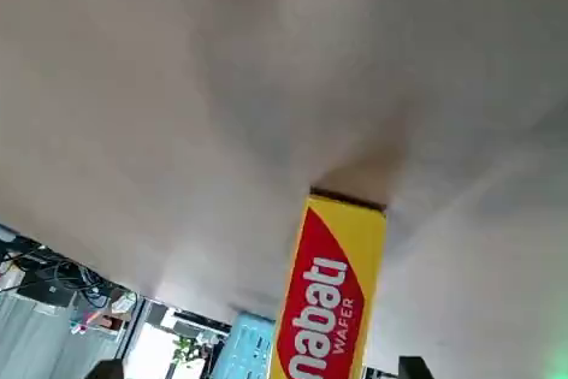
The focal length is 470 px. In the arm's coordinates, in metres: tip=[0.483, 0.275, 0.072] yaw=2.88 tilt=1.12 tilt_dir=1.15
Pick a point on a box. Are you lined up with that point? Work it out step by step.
Box: pixel (326, 315)
Going straight down, the gripper lands at: (326, 168)
Gap right in the picture ≈ 0.015 m
Gap up in the picture ≈ -0.022 m
Picture right, in the arm's axes = (cos(yaw), sin(yaw)) = (cos(2.88), sin(2.88)) = (-0.966, 0.259)
Picture up, in the arm's axes = (-sin(yaw), cos(yaw)) = (-0.259, -0.966)
Move = gap right * picture right + gap up * picture up = 0.015 * (-0.966, 0.259) + (-0.022) * (-0.259, -0.966) = (-0.009, 0.025) m
New position = tip + move = (0.483, 0.275) + (-0.009, 0.025) = (0.474, 0.300) m
Distance to move = sqrt((-0.009)^2 + 0.025^2) = 0.027 m
Lined up (within 0.02 m)? 0.027 >= 0.02, so no
